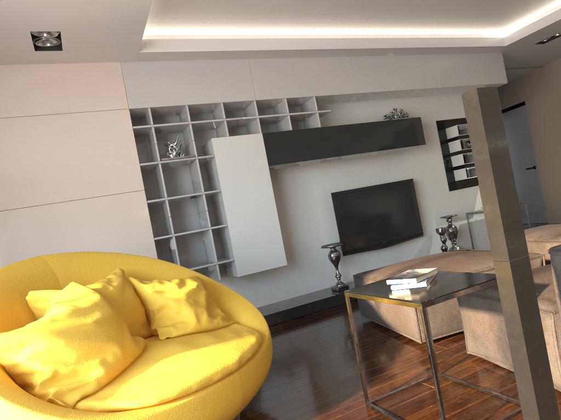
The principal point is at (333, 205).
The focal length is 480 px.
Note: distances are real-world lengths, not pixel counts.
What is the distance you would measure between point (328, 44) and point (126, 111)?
2.01 meters

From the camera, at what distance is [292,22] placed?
441 centimetres

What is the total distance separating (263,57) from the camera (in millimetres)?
4646

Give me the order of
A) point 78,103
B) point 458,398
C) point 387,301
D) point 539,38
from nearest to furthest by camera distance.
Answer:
point 387,301 → point 458,398 → point 78,103 → point 539,38

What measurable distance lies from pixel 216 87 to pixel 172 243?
4.83 feet

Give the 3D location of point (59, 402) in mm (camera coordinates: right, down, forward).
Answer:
(-1027, 739, 1804)

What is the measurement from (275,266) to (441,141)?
2807 millimetres

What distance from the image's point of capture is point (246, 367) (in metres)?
2.26

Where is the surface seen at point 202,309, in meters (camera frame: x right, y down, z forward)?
(-0.71, 0.57, 2.62)

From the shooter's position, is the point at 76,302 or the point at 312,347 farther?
the point at 312,347

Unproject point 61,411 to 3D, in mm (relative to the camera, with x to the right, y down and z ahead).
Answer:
(-963, 731, 1705)

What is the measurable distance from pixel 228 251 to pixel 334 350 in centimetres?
166

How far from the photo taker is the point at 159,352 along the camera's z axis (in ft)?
7.35

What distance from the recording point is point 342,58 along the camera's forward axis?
5.07m

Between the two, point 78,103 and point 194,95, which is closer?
point 78,103

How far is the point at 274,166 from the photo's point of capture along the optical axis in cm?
473

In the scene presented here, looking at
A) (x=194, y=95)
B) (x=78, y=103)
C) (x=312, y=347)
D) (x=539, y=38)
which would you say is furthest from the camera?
(x=539, y=38)

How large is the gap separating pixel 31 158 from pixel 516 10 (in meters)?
4.91

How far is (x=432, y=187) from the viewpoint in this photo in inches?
235

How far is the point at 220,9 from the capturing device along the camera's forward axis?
3866mm

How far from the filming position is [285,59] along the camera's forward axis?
15.6 ft

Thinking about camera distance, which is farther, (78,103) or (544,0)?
(544,0)

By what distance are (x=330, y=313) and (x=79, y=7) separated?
3082 mm
